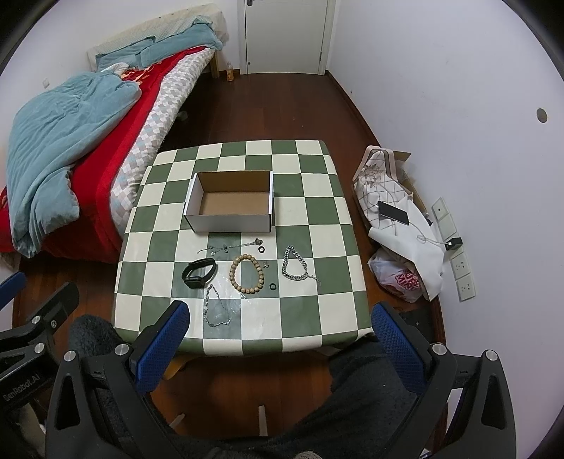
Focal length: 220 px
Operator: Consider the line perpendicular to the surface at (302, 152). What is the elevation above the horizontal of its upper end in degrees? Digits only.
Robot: 90
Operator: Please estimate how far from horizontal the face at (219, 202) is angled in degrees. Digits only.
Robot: 1
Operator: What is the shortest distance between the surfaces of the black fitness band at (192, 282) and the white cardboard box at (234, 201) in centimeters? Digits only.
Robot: 6
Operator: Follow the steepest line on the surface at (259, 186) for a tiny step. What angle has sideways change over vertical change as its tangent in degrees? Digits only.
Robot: 8
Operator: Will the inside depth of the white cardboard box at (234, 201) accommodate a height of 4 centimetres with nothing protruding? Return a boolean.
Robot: True
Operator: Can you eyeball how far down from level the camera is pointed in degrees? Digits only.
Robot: 60
